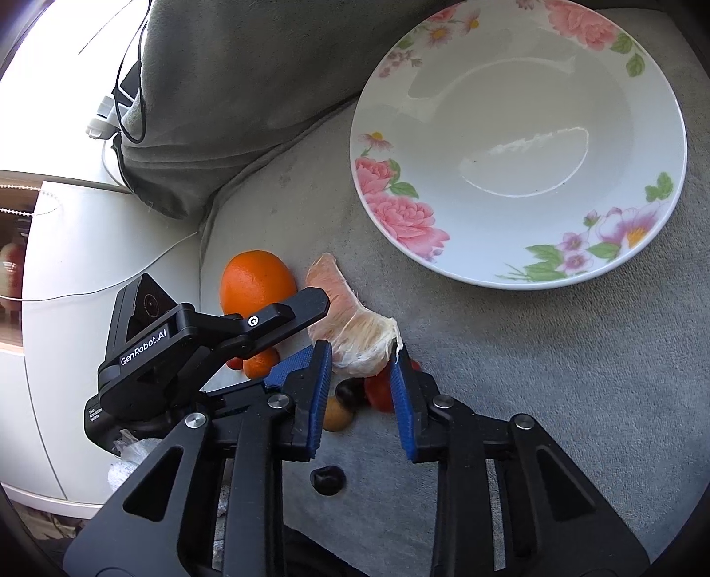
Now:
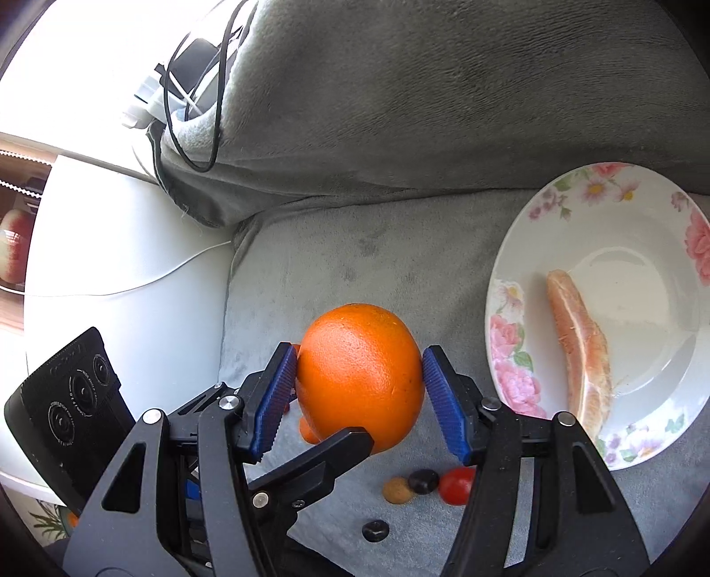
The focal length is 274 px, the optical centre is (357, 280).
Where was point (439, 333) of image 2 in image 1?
[340, 219]
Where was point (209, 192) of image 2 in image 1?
[167, 184]
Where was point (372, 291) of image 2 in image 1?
[289, 213]
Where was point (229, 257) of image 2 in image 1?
[197, 246]
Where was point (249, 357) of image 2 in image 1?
hidden
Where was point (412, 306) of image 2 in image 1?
[318, 206]
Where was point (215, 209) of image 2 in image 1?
[176, 200]
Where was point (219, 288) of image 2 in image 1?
[193, 277]
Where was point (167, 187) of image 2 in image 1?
[133, 187]
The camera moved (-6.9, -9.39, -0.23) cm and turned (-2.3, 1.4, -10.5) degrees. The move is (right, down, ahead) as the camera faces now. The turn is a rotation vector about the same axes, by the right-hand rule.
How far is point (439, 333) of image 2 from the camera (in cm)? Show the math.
In image 1: (340, 219)
Lens distortion: small
Without the rotation = (340, 219) rotated by (2.3, -1.4, 10.5) degrees = (346, 205)
Disparity in y = 205 − 333 = -128 px
Pixels from centre = 205 − 280 = -75 px
Depth = (focal length × move down − pixels from centre × move ahead) ÷ disparity = (274 × (-9.39) − (-75) × (-0.23)) ÷ (-128) = (-2572.86 − 17.25) ÷ (-128) = -2590.11 ÷ (-128) = 20.2 cm
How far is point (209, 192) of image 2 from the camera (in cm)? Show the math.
In image 1: (167, 184)
Lens distortion: too large to triangulate
Depth by eye ≈ 31.7 cm
